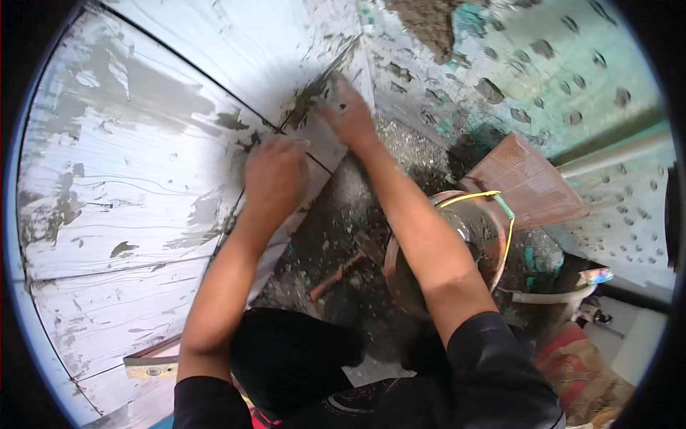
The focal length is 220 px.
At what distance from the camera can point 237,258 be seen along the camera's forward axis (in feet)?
0.810

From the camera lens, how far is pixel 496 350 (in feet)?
0.507

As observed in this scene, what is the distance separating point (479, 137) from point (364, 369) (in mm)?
780

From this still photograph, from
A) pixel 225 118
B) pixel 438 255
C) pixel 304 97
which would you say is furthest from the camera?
pixel 304 97

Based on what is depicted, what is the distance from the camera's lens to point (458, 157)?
59.4 centimetres

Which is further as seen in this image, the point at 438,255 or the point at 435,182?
the point at 435,182

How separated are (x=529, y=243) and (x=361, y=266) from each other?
58.7 centimetres

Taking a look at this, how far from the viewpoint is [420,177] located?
634mm

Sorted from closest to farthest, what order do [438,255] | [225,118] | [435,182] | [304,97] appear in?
1. [225,118]
2. [438,255]
3. [304,97]
4. [435,182]

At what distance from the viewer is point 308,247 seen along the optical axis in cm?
68.8

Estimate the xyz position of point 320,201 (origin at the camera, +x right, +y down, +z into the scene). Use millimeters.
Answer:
(-74, -49, 690)

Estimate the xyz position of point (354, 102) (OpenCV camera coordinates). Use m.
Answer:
(0.015, -0.177, 0.308)

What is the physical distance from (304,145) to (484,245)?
0.477 metres

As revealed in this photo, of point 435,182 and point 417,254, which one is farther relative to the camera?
point 435,182

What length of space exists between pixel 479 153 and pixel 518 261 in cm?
40.1

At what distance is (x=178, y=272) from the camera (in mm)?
275

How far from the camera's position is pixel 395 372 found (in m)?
0.614

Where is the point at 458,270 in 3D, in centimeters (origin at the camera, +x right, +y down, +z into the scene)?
(14.7, 6.8, 25.1)

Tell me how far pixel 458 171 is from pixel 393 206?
16.78 inches

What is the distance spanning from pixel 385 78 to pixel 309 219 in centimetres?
46.7

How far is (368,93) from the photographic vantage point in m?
0.524

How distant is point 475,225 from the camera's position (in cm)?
47.9

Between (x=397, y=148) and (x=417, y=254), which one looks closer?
(x=417, y=254)
